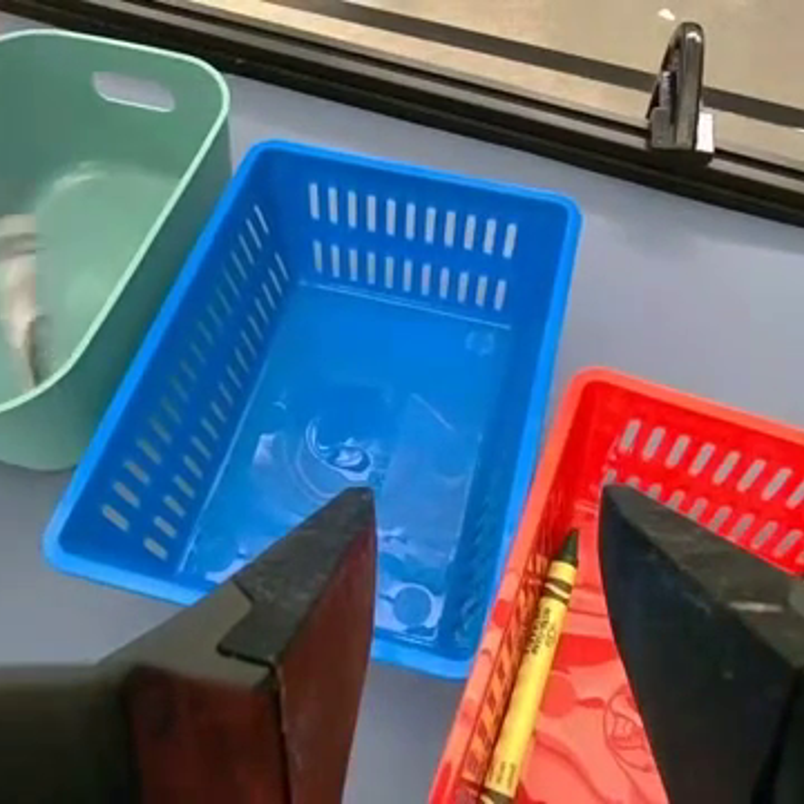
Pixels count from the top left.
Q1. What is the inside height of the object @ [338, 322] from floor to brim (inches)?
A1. 2.2

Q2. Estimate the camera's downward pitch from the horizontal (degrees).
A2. 60

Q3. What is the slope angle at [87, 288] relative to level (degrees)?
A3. 2

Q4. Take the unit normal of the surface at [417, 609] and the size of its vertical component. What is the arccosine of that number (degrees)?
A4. 3

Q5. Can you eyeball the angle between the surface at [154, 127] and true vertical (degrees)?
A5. 10

